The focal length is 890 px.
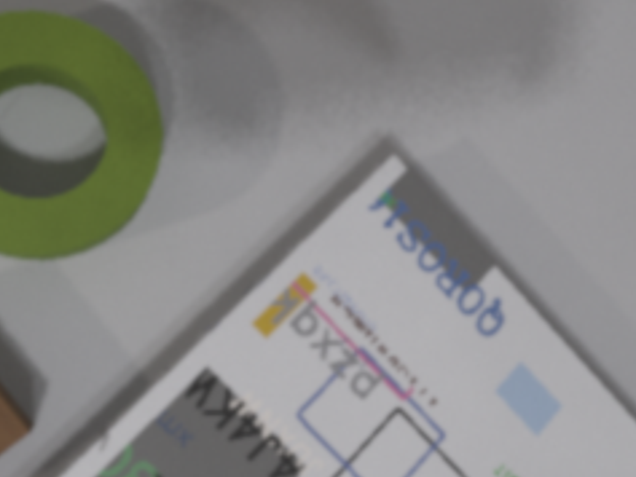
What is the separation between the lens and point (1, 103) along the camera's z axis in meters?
0.226

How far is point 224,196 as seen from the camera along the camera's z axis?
0.238 meters

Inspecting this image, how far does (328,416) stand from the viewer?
0.735ft

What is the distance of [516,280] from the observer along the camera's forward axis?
256 millimetres

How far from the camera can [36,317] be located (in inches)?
8.79
